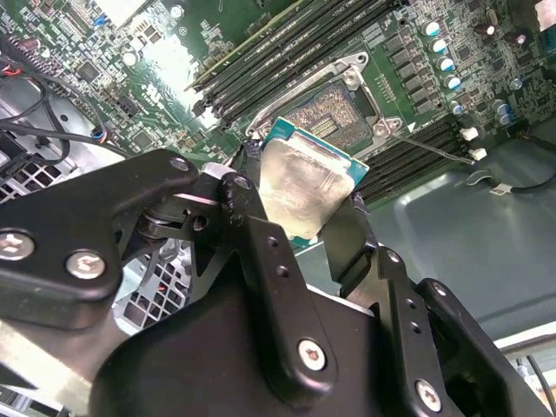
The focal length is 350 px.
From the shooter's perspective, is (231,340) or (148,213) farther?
(148,213)

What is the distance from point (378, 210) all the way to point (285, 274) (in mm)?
238

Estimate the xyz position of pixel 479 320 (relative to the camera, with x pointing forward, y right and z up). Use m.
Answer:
(0.190, 0.113, -0.063)

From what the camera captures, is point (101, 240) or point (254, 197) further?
point (254, 197)

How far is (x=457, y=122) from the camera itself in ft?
0.810

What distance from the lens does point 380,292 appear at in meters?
0.100

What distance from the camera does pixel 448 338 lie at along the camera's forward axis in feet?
0.327

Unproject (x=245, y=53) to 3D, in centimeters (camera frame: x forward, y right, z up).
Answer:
(22.9, -2.1, 10.3)

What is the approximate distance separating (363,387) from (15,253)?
0.068 m

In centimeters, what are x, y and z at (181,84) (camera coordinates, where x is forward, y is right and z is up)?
(24.5, -6.8, 8.7)

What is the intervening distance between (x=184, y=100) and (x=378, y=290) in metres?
0.206

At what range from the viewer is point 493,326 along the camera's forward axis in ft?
0.594

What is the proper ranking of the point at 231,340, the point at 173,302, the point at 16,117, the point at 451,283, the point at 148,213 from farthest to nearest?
the point at 173,302 > the point at 16,117 > the point at 451,283 > the point at 148,213 > the point at 231,340

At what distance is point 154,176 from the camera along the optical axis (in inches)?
3.65

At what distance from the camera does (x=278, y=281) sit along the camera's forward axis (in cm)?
7.5

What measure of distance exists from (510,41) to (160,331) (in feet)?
0.876

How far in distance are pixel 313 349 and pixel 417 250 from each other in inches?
8.26

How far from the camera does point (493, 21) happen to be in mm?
216

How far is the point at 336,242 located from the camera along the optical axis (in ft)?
0.471

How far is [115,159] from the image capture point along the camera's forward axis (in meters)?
0.295

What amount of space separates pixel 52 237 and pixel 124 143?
0.233 metres

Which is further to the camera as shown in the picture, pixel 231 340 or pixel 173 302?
pixel 173 302

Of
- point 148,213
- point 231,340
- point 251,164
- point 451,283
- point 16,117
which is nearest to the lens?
point 231,340
